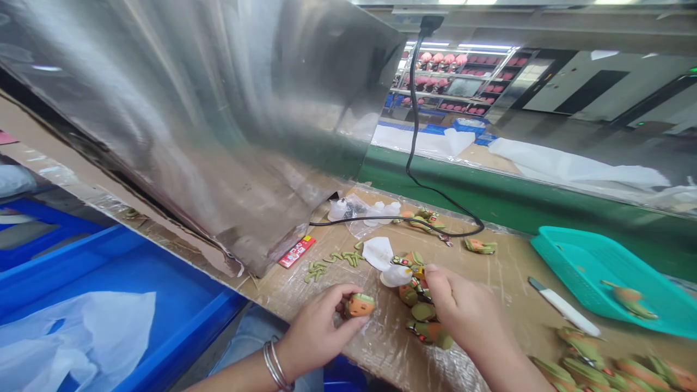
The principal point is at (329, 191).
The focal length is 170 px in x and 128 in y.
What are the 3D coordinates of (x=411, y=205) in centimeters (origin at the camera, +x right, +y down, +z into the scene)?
(23.3, 5.1, 48.4)

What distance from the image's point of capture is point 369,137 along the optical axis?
41.2 centimetres

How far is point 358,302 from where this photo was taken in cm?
23.1

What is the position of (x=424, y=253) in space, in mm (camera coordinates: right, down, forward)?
(204, 176, 365)

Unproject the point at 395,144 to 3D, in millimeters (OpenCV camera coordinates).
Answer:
(331, -315, 862)

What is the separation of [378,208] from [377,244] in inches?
4.04

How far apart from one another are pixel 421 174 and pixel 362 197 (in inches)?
11.98

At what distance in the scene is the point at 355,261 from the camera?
13.11 inches

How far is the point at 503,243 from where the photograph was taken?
1.342 feet

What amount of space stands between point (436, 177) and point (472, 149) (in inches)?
20.82

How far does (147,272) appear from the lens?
1.630ft

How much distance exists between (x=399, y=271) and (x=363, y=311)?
0.085 meters

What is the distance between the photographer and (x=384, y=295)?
293mm

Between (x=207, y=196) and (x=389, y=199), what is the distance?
17.06 inches

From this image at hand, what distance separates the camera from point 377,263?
1.088 ft

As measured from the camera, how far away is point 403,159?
740mm

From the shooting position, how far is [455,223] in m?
0.442
